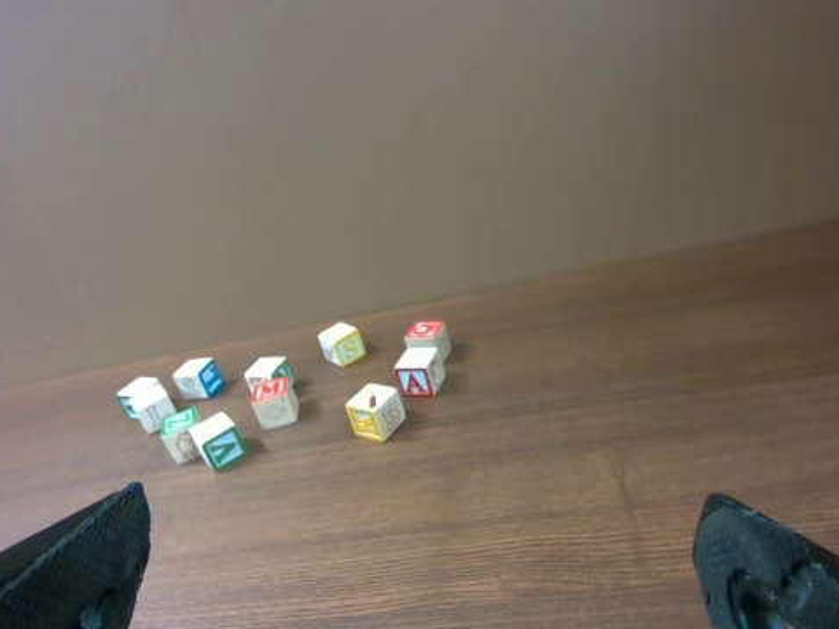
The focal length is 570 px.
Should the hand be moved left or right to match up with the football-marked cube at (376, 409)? Easy: left.
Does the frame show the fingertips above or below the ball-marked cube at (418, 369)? The fingertips appear below the ball-marked cube at (418, 369) in the frame.
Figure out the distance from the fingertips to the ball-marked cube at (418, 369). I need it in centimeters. Distance is 36.3 cm.
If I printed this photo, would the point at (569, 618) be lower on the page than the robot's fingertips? Yes.
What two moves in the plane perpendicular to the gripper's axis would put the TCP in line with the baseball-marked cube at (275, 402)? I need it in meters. To line the gripper up with the baseball-marked cube at (275, 402) in its own frame, it should move 0.126 m to the left and 0.194 m down.
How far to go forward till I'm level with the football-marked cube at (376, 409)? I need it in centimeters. It's 27.8 cm.
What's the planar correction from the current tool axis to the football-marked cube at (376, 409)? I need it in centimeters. Aligning the claw with the football-marked cube at (376, 409) in the gripper's frame takes 3.6 cm to the left and 16.7 cm down.
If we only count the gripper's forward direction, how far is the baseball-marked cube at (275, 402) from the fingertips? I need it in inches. About 12.9 in along the axis.
